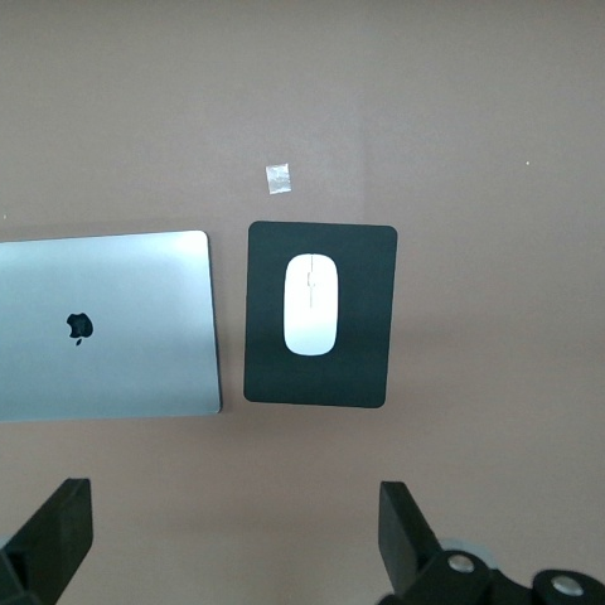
Input: How far is the closed silver laptop at x=85, y=324 from the end of the gripper fingers?
[A] 44.5 centimetres
[B] 243.9 centimetres
[C] 78.5 centimetres
[D] 138.4 centimetres
Output: A
Input: Is the mouse at x=309, y=304 sitting left or right of the fingertips?
[A] right
[B] left
Output: A
Input: How far forward, along the gripper's axis, is the mouse at x=309, y=304 from the tips of the jaws?
[A] 70.0 centimetres
[B] 39.2 centimetres
Output: B
Input: Which one, up or down in the camera frame, makes the tool point straight at the mouse at x=309, y=304?
[A] down
[B] up
Output: B
